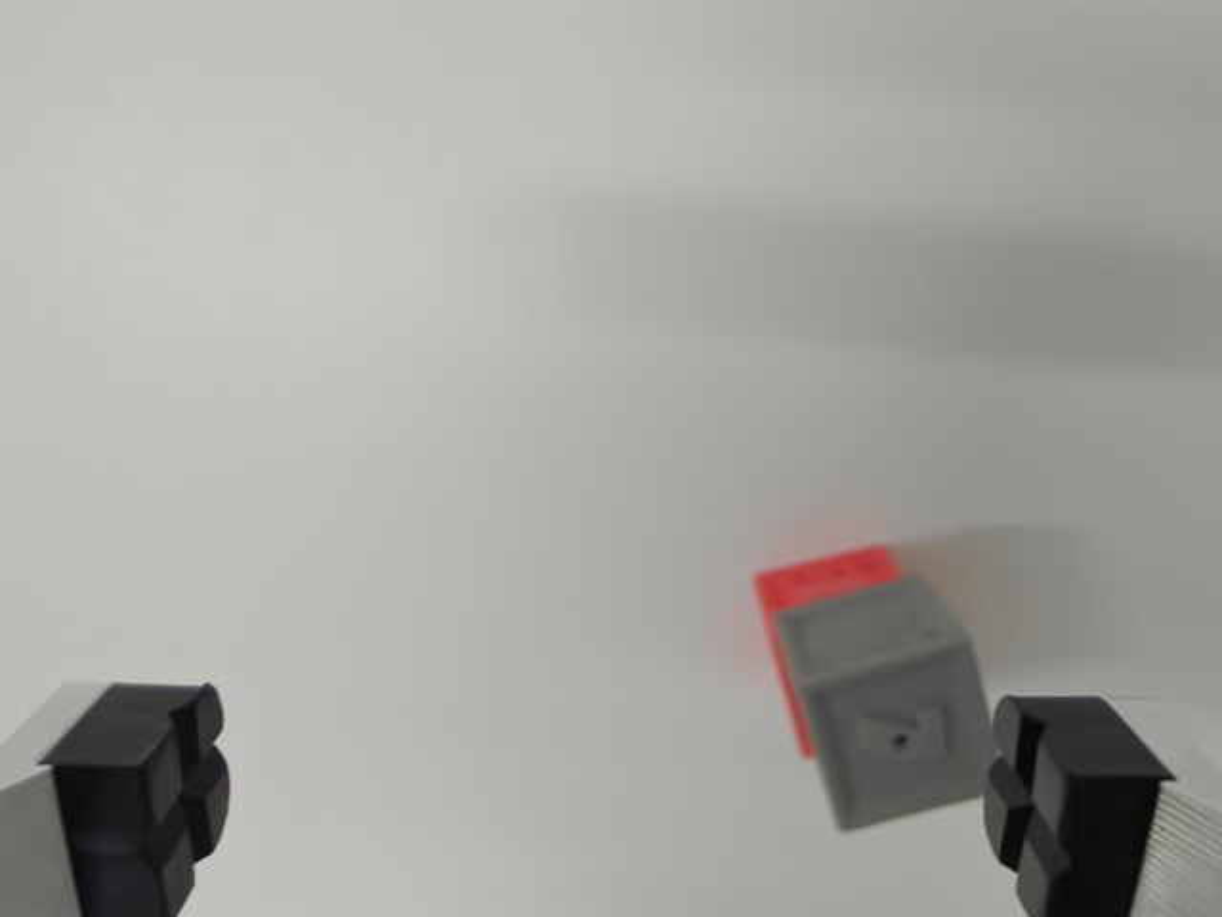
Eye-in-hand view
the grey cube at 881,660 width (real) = 5 centimeters.
